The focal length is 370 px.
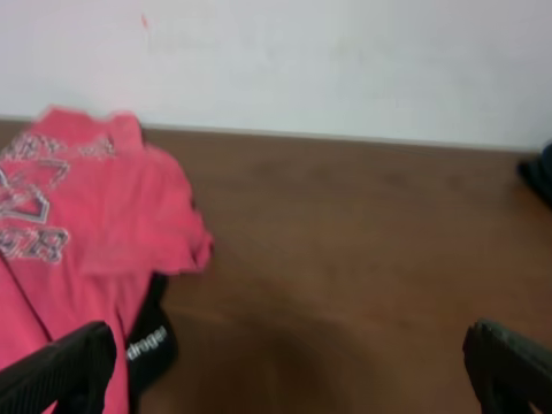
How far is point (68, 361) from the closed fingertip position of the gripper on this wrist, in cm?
4.9

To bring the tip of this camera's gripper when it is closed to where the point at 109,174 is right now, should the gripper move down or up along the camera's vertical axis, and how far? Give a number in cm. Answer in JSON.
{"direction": "up", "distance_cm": 7.3}

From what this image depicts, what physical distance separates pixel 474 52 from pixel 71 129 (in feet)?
1.94

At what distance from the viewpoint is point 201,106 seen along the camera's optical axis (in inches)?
23.66

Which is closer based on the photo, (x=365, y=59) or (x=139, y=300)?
(x=139, y=300)

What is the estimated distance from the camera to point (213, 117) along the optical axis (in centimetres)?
61.4

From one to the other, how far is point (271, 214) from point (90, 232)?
0.684ft

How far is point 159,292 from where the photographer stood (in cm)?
38.3

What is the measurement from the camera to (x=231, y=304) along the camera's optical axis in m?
0.38

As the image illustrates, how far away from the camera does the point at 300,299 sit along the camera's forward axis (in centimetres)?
38.8

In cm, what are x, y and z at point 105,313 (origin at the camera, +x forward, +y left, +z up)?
(32.8, 14.7, -9.2)

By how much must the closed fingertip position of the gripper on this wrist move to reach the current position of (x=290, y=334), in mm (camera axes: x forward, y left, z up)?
(263, -11, -88)

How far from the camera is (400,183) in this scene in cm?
54.3

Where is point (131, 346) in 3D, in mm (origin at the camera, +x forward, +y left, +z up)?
(308, 118, -114)

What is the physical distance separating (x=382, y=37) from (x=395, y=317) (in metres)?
0.38

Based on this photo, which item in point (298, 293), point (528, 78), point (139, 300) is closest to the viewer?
point (139, 300)

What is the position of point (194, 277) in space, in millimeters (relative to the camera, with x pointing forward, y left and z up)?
(403, 86, -76)

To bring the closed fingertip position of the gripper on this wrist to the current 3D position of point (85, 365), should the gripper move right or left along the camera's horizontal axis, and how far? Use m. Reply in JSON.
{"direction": "left", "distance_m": 0.045}

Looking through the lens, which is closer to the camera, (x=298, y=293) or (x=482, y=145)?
(x=298, y=293)

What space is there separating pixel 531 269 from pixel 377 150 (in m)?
0.28

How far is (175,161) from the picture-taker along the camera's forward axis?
52.1 centimetres

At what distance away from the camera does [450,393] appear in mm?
320

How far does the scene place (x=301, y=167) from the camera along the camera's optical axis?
1.844ft

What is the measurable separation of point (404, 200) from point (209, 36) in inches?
14.08

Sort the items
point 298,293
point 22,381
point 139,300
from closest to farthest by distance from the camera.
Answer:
1. point 22,381
2. point 139,300
3. point 298,293

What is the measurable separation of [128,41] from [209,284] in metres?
0.38
